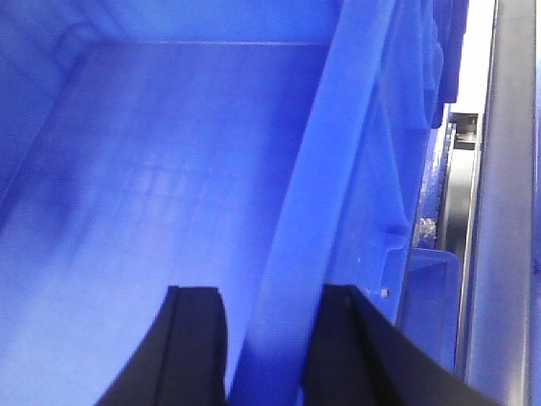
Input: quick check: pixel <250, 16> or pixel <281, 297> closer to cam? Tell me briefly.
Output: Pretty sure it's pixel <281, 297>.
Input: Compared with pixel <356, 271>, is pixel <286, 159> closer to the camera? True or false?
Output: false
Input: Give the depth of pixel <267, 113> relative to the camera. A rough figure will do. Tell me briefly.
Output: Somewhere near 33 cm.
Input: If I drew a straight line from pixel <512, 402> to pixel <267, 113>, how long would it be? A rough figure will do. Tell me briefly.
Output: Close to 23 cm.
